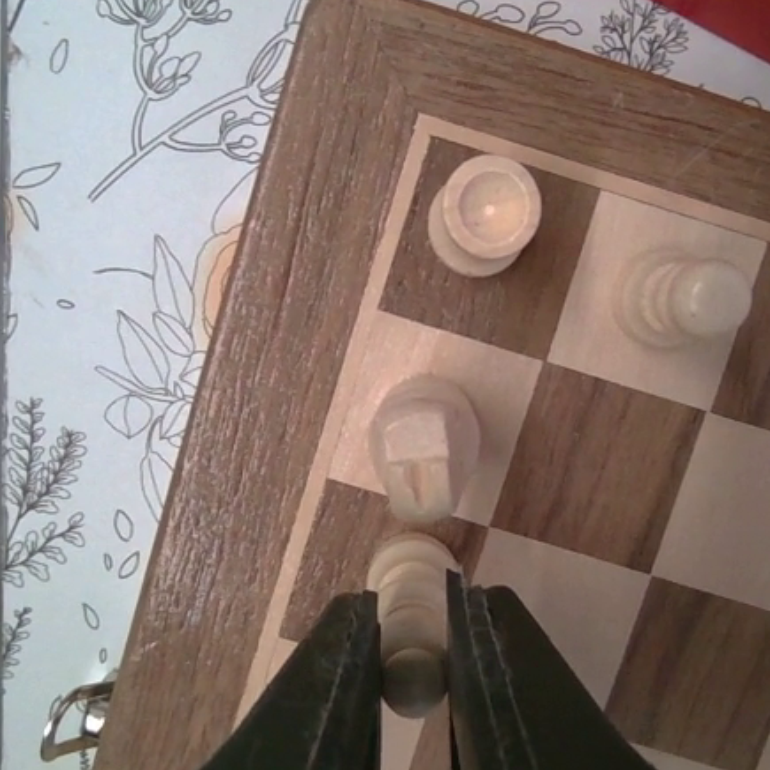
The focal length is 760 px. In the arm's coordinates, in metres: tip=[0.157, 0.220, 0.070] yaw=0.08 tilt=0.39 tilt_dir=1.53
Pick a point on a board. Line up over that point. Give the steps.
Board: pixel (243, 390)
Spot straight below the gripper: (429, 632)
Gap right in the picture ≈ -0.031 m
Gap up in the picture ≈ 0.028 m
Picture right, in the arm's axes = (cos(yaw), sin(yaw)) = (cos(0.08), sin(0.08)) = (0.997, 0.080)
Picture up, in the arm's axes = (-sin(yaw), cos(yaw)) = (-0.080, 0.997)
Move = gap right × picture right + gap up × picture up = -0.031 × (0.997, 0.080) + 0.028 × (-0.080, 0.997) = (-0.033, 0.025) m
New position = tip + move = (0.157, 0.220) + (-0.033, 0.025) = (0.124, 0.245) m
Distance to move = √((-0.033)² + 0.025²) = 0.041 m
Lined up before moving (within 0.02 m)? 0.041 ≥ 0.02, so no
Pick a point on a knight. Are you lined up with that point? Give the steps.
Knight: pixel (425, 445)
Spot straight below the gripper: (429, 632)
Gap right in the picture ≈ 0.000 m
Gap up in the picture ≈ 0.023 m
Picture right, in the arm's axes = (cos(yaw), sin(yaw)) = (cos(0.08), sin(0.08)) = (0.997, 0.080)
Picture up, in the arm's axes = (-sin(yaw), cos(yaw)) = (-0.080, 0.997)
Move = gap right × picture right + gap up × picture up = 0.000 × (0.997, 0.080) + 0.023 × (-0.080, 0.997) = (-0.002, 0.023) m
New position = tip + move = (0.157, 0.220) + (-0.002, 0.023) = (0.155, 0.243) m
Distance to move = √((-0.002)² + 0.023²) = 0.023 m
Lined up (within 0.02 m)? 0.023 ≥ 0.02, so no
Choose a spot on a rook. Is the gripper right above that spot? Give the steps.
Rook: pixel (491, 216)
Spot straight below the gripper: (429, 632)
Gap right in the picture ≈ 0.008 m
Gap up in the picture ≈ 0.053 m
Picture right, in the arm's axes = (cos(yaw), sin(yaw)) = (cos(0.08), sin(0.08)) = (0.997, 0.080)
Picture up, in the arm's axes = (-sin(yaw), cos(yaw)) = (-0.080, 0.997)
Move = gap right × picture right + gap up × picture up = 0.008 × (0.997, 0.080) + 0.053 × (-0.080, 0.997) = (0.004, 0.053) m
New position = tip + move = (0.157, 0.220) + (0.004, 0.053) = (0.161, 0.273) m
Distance to move = √(0.004² + 0.053²) = 0.053 m
Lined up (within 0.02 m)? 0.053 ≥ 0.02, so no
